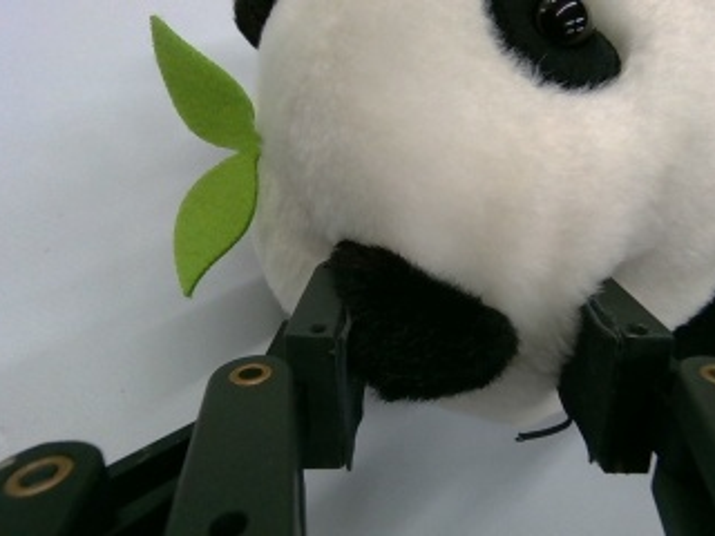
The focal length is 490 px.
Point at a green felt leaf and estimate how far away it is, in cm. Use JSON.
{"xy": [217, 213], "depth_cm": 11.4}
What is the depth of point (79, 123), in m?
0.155
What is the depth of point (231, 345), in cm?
13.9
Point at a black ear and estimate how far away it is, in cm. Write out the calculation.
Location: (421, 336)
Opposite edges: (377, 389), (437, 279)
Apparent size = √((437 − 377)² + (389 − 279)²) = 125 px
Real size ≈ 2.2 cm
Distance from the camera = focal length × real size ÷ apparent size = 490 × 2.2 ÷ 125 = 8.6 cm
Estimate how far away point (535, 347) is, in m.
0.088
